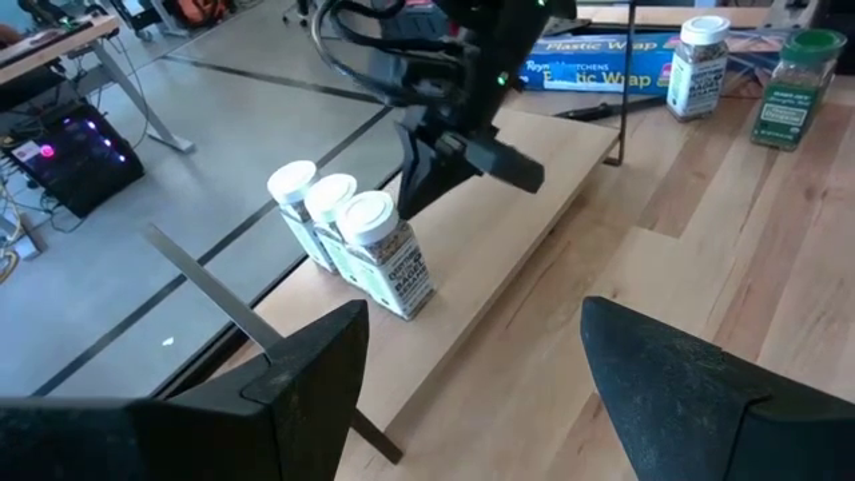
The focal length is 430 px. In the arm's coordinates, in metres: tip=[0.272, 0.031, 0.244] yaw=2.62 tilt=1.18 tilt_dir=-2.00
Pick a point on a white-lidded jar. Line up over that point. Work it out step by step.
White-lidded jar: at (291, 179)
Going straight down, the gripper lands: below the image
Gap right in the image ≈ -0.153 m
Gap up in the image ≈ 0.238 m
Image right, in the arm's axes = (cos(yaw), sin(yaw)) = (cos(2.62), sin(2.62)) = (-0.867, 0.498)
Image up, in the arm's axes = (-sin(yaw), cos(yaw)) = (-0.498, -0.867)
Move = gap right × image right + gap up × image up = -0.153 × (-0.867, 0.498) + 0.238 × (-0.498, -0.867) = (0.014, -0.283) m
New position = tip + move = (0.272, 0.031) + (0.014, -0.283) = (0.286, -0.252) m
Length of the move = √(0.014² + (-0.283)²) = 0.283 m
Already lined up (within 0.02 m)? 0.283 ≥ 0.02, so no
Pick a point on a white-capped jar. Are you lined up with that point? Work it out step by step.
White-capped jar: at (334, 189)
Going straight down, the gripper lands: below the image
Gap right in the image ≈ -0.111 m
Gap up in the image ≈ 0.213 m
Image right, in the arm's axes = (cos(yaw), sin(yaw)) = (cos(2.62), sin(2.62)) = (-0.867, 0.498)
Image up, in the arm's axes = (-sin(yaw), cos(yaw)) = (-0.498, -0.867)
Move = gap right × image right + gap up × image up = -0.111 × (-0.867, 0.498) + 0.213 × (-0.498, -0.867) = (-0.010, -0.240) m
New position = tip + move = (0.272, 0.031) + (-0.010, -0.240) = (0.262, -0.209) m
Length of the move = √((-0.010)² + (-0.240)²) = 0.240 m
Lined up (within 0.02 m)? 0.240 ≥ 0.02, so no
